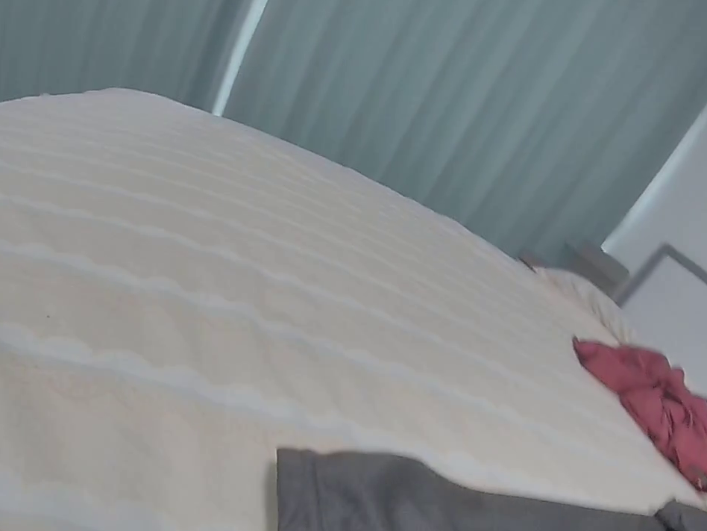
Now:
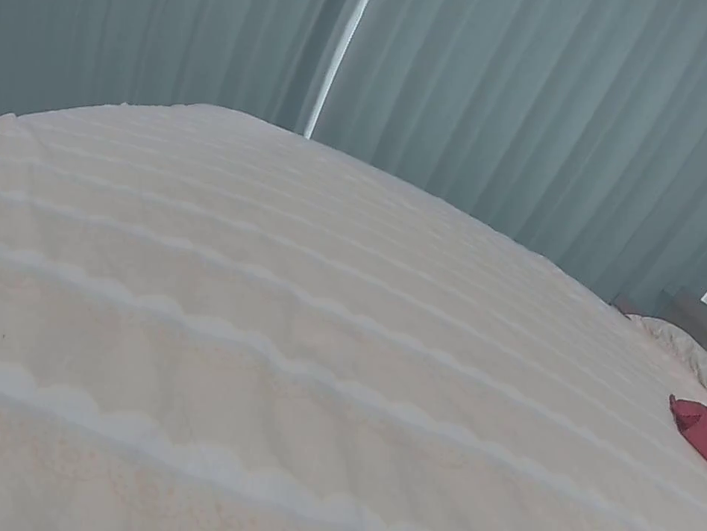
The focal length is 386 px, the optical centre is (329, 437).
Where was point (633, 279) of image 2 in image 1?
[538, 233]
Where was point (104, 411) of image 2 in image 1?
[155, 367]
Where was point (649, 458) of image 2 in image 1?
[552, 385]
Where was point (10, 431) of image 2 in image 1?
[88, 386]
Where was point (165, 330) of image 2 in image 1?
[174, 305]
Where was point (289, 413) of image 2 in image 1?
[283, 360]
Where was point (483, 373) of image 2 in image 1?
[412, 325]
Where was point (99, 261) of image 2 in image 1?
[98, 251]
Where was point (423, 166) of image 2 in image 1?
[334, 137]
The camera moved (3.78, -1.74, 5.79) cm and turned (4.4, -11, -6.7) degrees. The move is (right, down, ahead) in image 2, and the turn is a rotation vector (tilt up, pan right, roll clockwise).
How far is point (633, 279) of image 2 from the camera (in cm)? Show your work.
Match in image 1: (538, 233)
Lens distortion: too large to triangulate
Depth ~ 124.7 cm
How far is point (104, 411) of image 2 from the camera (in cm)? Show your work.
Match in image 1: (155, 367)
Lens distortion: too large to triangulate
Depth ~ 12.8 cm
